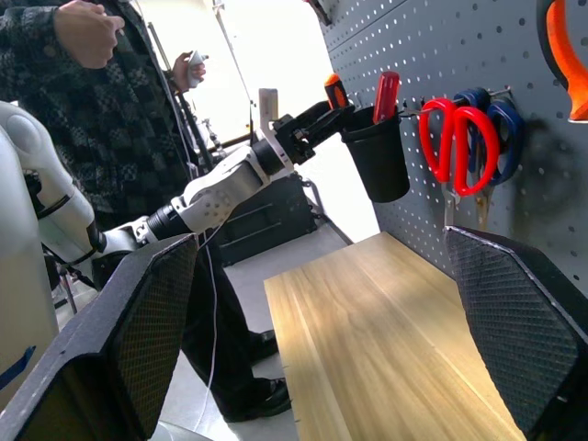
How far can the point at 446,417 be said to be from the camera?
357mm

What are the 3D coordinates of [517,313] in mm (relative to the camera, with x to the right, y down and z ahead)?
(45, 18, 71)

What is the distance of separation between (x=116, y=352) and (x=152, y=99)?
950 millimetres

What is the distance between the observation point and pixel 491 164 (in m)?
0.309

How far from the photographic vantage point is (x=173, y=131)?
93.5 centimetres

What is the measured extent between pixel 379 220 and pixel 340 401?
1.573 ft

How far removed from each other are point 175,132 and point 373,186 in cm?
64.0

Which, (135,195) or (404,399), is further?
(135,195)

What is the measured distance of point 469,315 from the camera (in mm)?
91

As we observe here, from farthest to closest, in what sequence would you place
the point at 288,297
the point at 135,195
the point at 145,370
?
the point at 135,195 > the point at 288,297 > the point at 145,370

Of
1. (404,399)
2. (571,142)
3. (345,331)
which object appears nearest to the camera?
(571,142)

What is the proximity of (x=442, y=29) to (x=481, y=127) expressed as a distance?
142mm

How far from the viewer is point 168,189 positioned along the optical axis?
92.0cm

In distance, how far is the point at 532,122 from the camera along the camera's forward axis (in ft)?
1.014

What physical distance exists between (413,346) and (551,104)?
31.5 cm

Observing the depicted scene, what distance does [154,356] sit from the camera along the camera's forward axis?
7.1cm

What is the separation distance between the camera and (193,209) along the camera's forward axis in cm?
44.7

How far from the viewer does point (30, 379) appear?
0.055 m

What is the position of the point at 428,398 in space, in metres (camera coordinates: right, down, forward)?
(0.147, 0.191, 0.384)

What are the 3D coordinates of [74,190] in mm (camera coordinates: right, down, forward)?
(-233, -32, 386)

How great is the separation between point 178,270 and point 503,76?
0.354 m

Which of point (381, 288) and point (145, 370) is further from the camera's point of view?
point (381, 288)

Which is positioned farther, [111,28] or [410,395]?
[111,28]
